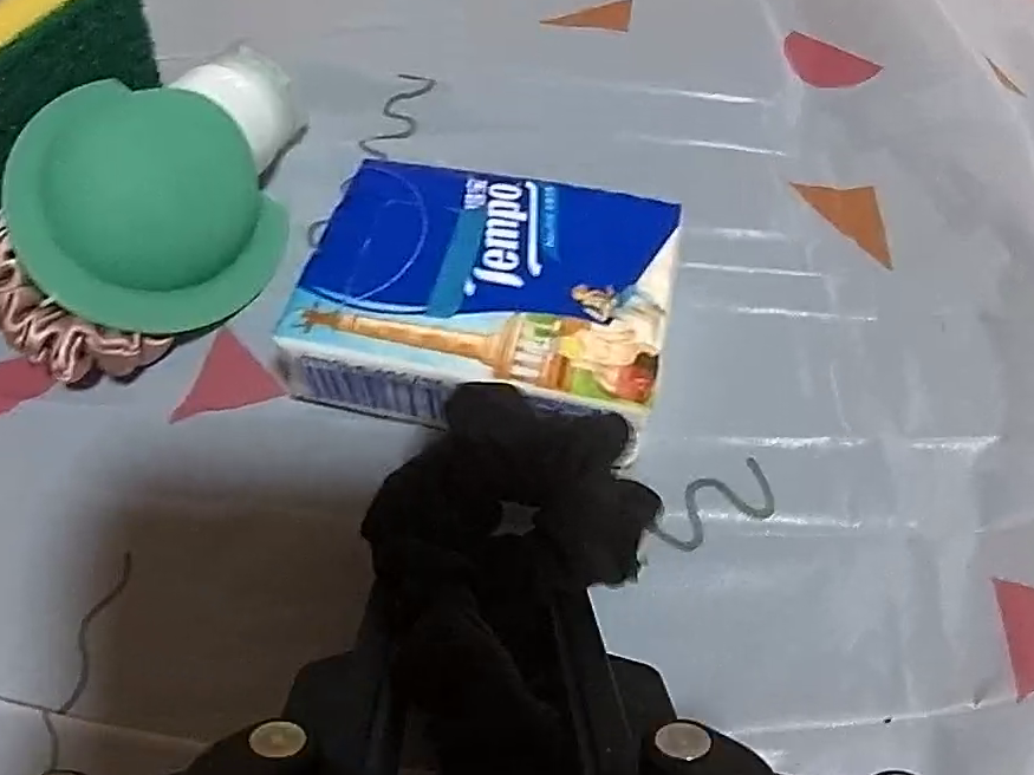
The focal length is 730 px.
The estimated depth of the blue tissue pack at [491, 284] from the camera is 13.6 cm.
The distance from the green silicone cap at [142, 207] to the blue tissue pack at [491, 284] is 8.3 cm.
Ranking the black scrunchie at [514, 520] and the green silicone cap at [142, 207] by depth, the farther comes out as the green silicone cap.
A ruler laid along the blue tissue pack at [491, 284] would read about 7.2 cm.
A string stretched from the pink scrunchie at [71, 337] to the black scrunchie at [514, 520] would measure 10.8 cm.
